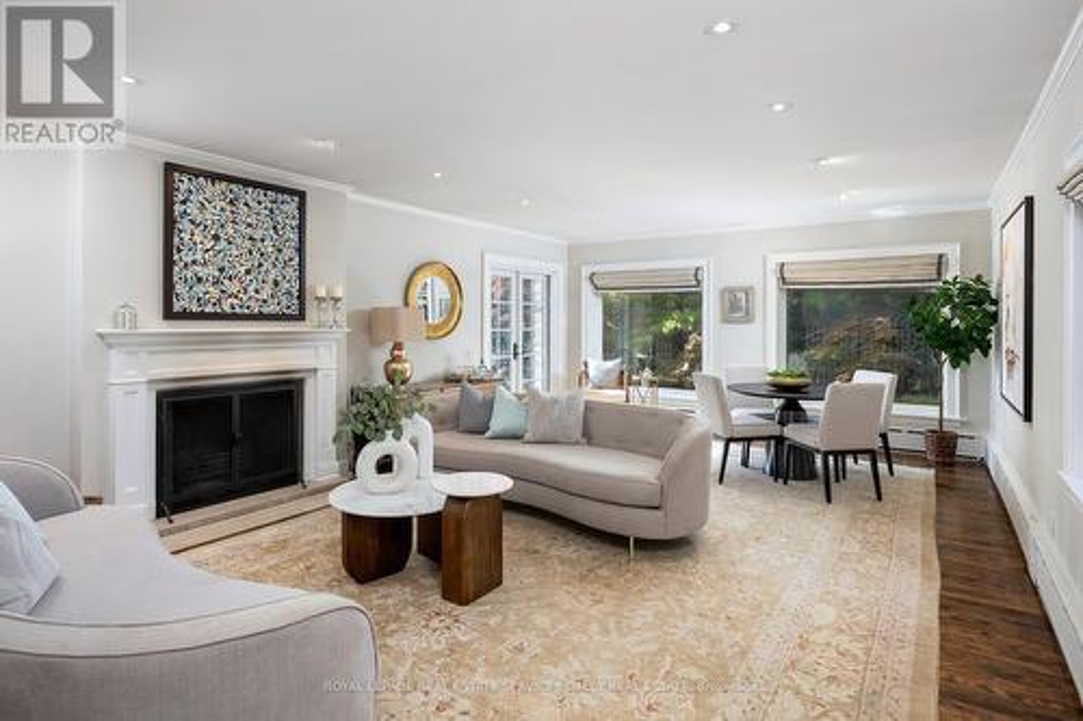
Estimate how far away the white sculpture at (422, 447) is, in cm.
345.3
